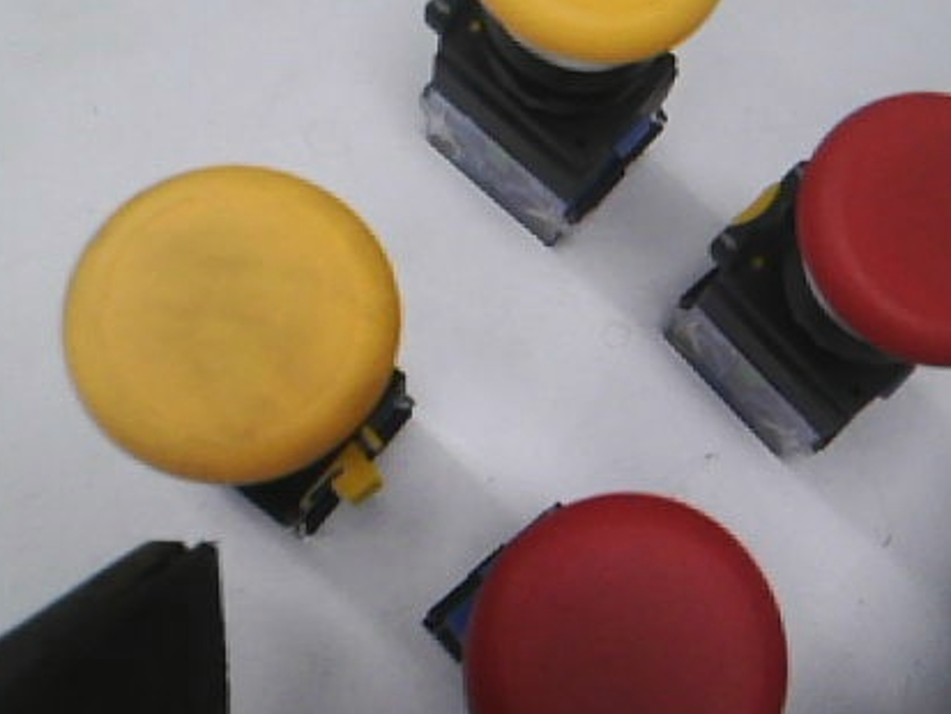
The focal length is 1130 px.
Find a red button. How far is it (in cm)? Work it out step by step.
Pixel: (627, 655)
Edge pixels: (466, 665), (786, 665)
Apparent size = 786 - 466 = 320 px
Real size ~ 3.8 cm
Depth = focal length * real size / apparent size = 1130 * 3.8 / 320 = 13.4 cm
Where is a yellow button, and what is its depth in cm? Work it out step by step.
Pixel: (233, 302)
Edge pixels: (65, 324), (399, 324)
Apparent size = 399 - 65 = 334 px
Real size ~ 3.7 cm
Depth = focal length * real size / apparent size = 1130 * 3.7 / 334 = 12.5 cm
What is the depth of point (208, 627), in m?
0.10
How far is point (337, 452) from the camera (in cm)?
16.7
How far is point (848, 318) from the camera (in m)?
0.15
